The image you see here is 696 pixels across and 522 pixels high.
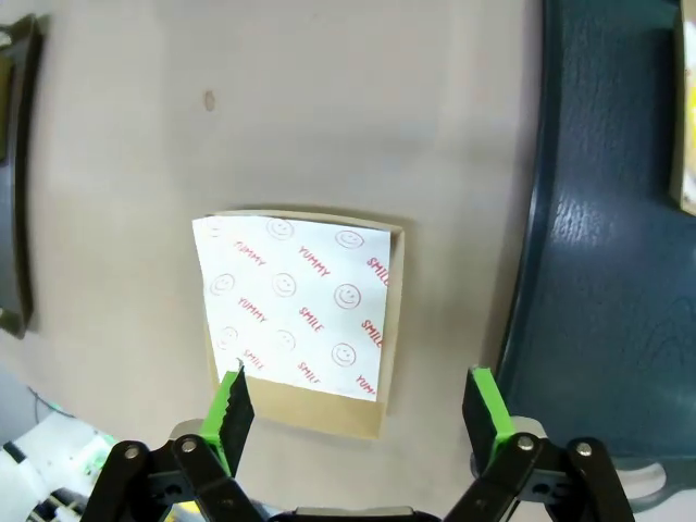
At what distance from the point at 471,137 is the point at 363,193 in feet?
0.252

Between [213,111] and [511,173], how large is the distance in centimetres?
21.1

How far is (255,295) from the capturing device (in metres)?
0.272

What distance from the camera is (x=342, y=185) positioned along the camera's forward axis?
0.823 ft

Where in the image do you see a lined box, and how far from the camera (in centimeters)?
(394, 315), 26.0 centimeters

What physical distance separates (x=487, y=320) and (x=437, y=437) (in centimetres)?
9.9

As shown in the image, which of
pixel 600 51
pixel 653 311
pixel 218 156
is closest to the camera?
pixel 600 51

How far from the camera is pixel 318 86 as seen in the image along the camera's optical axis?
241 millimetres

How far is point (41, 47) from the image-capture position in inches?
11.61

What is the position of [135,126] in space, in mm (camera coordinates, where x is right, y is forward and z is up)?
(-179, 281, 120)

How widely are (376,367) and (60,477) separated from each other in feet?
2.074

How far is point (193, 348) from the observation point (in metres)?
0.308

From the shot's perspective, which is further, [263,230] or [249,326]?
[249,326]

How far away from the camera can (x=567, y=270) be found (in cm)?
22.0

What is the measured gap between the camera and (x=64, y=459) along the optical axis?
1.619 ft

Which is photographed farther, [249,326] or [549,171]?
[249,326]

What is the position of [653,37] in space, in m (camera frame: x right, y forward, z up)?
(0.203, 0.171, 0.156)

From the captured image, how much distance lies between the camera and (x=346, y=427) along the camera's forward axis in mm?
261
